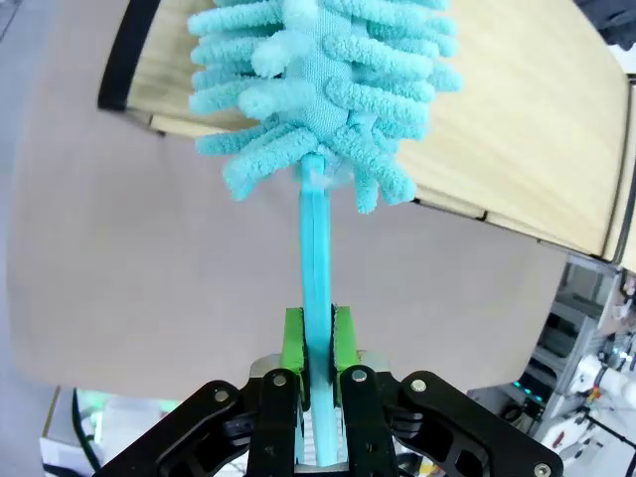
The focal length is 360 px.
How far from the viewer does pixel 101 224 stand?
1.365 feet

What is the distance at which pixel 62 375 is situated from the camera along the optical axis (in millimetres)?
435

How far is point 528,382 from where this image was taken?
2.142m

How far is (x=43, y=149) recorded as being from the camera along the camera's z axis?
1.175ft

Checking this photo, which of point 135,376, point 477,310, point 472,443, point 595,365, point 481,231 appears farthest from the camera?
point 595,365

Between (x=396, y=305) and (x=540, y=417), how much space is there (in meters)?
1.634

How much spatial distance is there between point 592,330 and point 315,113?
1.963 meters

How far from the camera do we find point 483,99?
0.174 metres

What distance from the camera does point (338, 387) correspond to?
0.369 feet

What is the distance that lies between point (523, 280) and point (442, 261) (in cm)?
29.2

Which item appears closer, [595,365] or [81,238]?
[81,238]

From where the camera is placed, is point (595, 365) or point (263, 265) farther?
point (595, 365)

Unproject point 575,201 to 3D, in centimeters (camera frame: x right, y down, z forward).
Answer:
(20.4, -3.4, 23.5)

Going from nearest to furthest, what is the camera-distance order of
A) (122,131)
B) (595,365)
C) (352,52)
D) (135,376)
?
(352,52) → (122,131) → (135,376) → (595,365)

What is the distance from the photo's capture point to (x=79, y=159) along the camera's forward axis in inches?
15.09

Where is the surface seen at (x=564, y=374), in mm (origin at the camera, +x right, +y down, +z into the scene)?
(1274, 673, 1481)

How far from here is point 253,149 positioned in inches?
4.39

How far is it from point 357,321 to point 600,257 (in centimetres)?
40.9

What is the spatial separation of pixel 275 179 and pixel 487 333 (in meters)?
0.608

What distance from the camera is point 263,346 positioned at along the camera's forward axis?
1.815ft

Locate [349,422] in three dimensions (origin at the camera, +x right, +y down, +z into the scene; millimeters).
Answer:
(8, 47, 87)

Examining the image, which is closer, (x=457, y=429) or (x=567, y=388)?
(x=457, y=429)

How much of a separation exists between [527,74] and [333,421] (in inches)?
8.79
